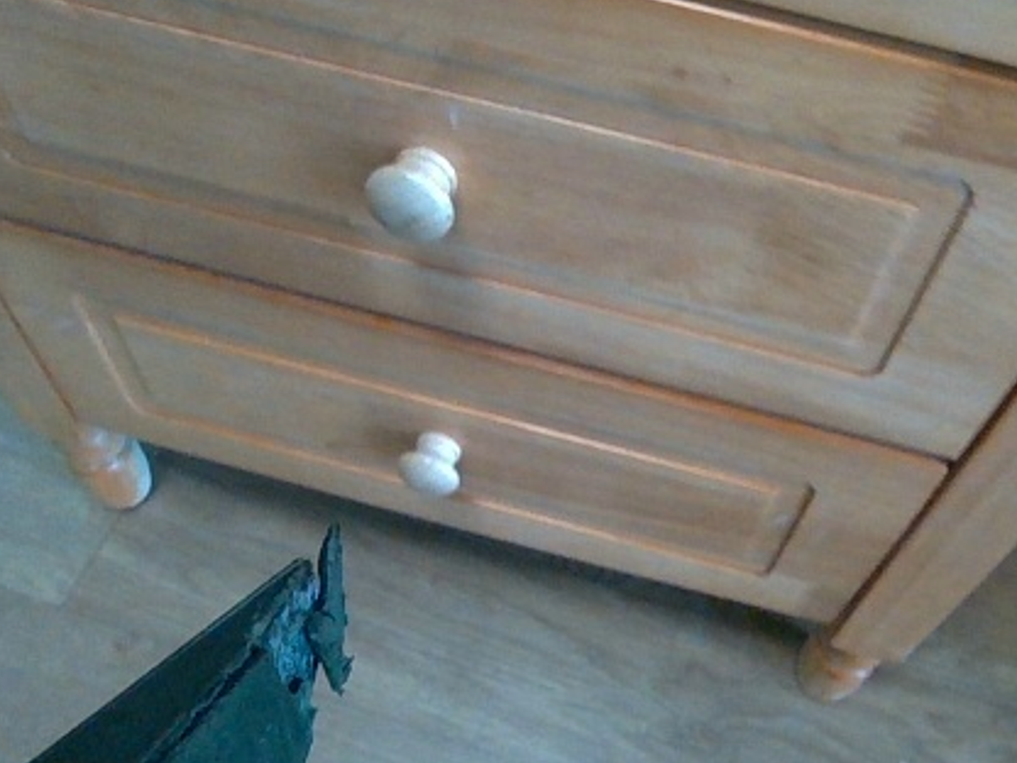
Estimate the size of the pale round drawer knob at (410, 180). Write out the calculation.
Actual size ≈ 2.6 cm
Edges: (410, 147), (410, 240)
Apparent size = 240 - 147 = 93 px
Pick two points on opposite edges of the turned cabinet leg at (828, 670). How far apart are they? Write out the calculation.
Actual size ≈ 3.3 cm
Edges: (799, 653), (856, 686)
Apparent size = sqrt((856 - 799)^2 + (686 - 653)^2) = 66 px
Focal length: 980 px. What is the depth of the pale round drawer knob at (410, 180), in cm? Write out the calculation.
Distance = focal length * actual size / apparent size = 980 * 2.6 / 93 = 27.4 cm
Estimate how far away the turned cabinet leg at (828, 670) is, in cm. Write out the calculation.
Distance = focal length * actual size / apparent size = 980 * 3.3 / 66 = 49.0 cm
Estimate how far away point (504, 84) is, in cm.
24.8
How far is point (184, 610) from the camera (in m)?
0.529
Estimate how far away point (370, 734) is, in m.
0.499
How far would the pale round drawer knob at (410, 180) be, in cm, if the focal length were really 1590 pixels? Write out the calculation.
Distance = focal length * actual size / apparent size = 1590 * 2.6 / 93 = 44.5 cm
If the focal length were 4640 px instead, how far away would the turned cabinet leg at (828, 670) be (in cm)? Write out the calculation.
Distance = focal length * actual size / apparent size = 4640 * 3.3 / 66 = 232.0 cm
